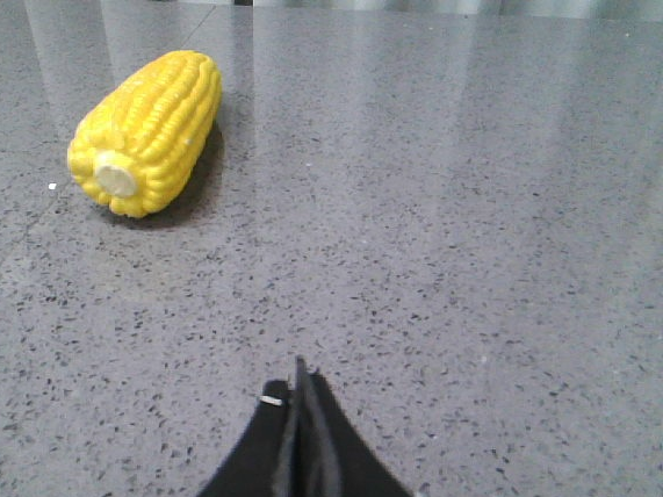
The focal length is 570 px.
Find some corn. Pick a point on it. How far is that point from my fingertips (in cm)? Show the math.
Where the fingertips would meet: at (302, 422), depth ~ 11.7 cm
Corn: at (146, 134), depth ~ 23.9 cm
Ahead = object depth - fingertip depth = 23.9 - 11.7 = 12.2 cm
Right of the fingertips ~ -6.2 cm
Down from the fingertips ~ -8.7 cm
Distance = sqrt(ahead**2 + right**2 + down**2) = sqrt(12.2**2 + (-6.2)**2 + (-8.7)**2) = 16.2 cm
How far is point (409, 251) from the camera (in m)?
0.25
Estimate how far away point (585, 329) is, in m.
0.21
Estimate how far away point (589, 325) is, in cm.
21.0
